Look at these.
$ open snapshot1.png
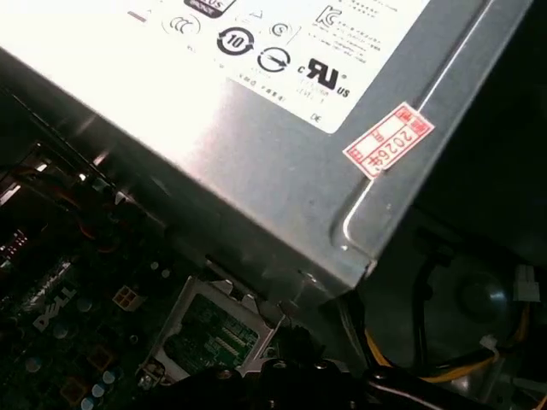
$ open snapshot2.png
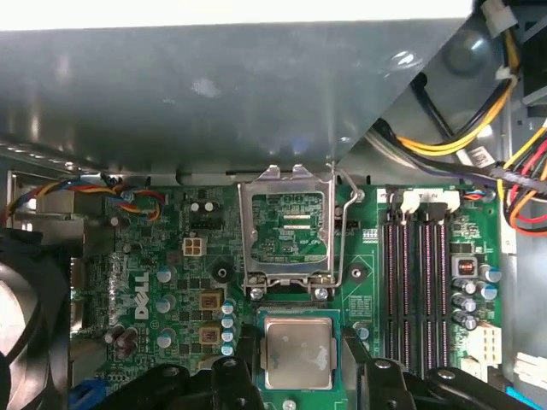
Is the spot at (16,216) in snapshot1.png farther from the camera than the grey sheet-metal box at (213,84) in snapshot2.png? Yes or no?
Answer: yes
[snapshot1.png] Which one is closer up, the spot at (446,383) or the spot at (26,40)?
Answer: spot at (26,40)
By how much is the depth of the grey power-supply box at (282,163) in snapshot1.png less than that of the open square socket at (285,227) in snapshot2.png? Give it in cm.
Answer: 13.6
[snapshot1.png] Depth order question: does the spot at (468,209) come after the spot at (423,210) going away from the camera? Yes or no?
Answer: no
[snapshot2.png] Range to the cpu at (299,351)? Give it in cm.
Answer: 15.3
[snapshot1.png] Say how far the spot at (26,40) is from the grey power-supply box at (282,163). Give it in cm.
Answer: 5.4
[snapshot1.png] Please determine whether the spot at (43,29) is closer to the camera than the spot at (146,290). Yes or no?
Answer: yes
